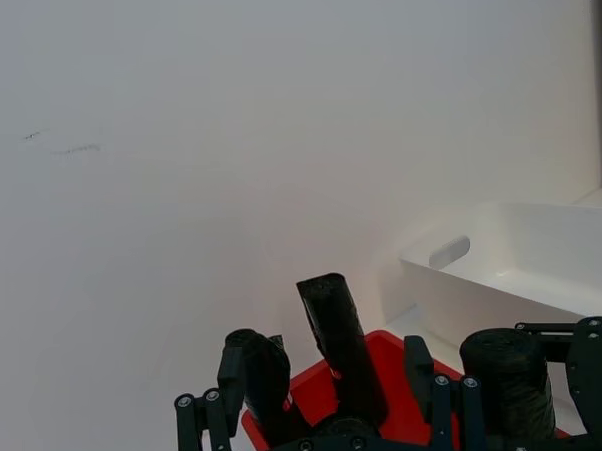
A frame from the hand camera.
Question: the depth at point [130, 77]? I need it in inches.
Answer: 15.0 in

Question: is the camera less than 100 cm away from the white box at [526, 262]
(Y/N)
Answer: Y

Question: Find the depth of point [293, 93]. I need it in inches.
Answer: 17.9 in

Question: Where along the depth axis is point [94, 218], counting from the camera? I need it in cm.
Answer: 38.3 cm

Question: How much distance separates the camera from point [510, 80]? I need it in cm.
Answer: 59.7 cm

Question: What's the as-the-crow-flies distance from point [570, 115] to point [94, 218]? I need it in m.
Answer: 0.751 m

